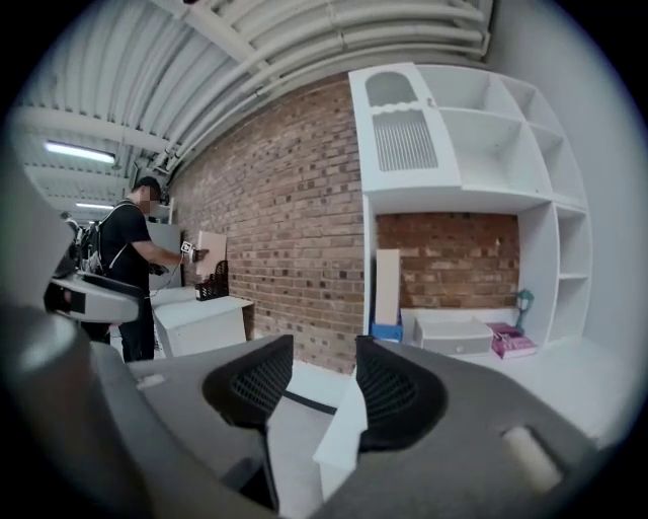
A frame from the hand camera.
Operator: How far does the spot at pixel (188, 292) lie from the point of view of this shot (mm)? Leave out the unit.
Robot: 1203
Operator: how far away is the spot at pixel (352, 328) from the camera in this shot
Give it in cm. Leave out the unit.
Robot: 79.3
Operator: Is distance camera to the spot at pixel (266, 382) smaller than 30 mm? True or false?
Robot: false
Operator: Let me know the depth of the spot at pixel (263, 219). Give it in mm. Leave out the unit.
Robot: 1021
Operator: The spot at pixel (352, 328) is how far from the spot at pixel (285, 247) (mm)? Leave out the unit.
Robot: 636
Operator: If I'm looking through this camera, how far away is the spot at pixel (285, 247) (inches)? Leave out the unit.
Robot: 37.6
